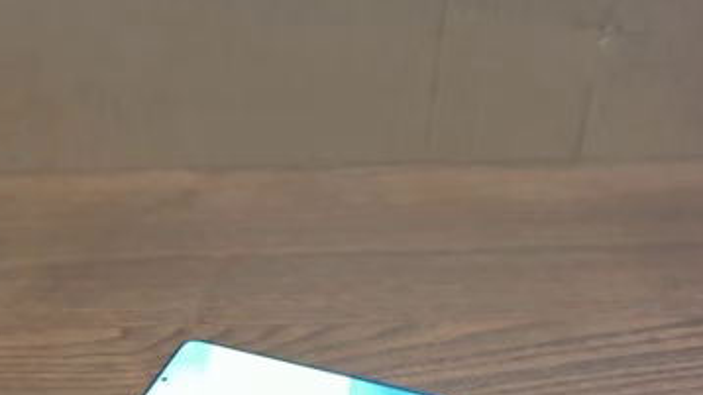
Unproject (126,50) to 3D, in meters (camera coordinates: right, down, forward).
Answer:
(-0.202, -0.132, 0.561)

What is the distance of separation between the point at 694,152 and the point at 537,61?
19.3cm

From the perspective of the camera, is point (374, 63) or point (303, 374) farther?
point (374, 63)

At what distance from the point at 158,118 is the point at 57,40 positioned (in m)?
0.111

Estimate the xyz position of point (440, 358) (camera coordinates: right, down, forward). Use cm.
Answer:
(5.1, 9.4, 37.7)

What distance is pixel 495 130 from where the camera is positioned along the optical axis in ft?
2.114

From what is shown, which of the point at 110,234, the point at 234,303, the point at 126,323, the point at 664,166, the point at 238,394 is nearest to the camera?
the point at 238,394

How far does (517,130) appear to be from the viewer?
25.50 inches

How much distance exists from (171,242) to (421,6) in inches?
11.74

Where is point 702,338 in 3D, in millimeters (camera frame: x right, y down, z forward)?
(207, 86, 409)

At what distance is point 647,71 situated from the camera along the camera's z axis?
642 mm

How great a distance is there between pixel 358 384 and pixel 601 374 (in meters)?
0.140

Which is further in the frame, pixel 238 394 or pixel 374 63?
pixel 374 63

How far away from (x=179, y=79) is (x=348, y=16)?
0.160m

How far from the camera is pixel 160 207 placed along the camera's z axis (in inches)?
21.02

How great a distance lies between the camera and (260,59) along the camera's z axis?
583 millimetres

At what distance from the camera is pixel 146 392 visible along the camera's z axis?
32.3 centimetres

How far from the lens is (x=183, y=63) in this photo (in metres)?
0.574

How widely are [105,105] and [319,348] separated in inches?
13.38

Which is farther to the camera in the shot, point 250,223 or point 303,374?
point 250,223

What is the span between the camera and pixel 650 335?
0.410 m

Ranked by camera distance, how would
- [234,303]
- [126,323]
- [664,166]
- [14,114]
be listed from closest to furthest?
[126,323], [234,303], [14,114], [664,166]

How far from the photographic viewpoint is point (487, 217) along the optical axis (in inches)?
21.38
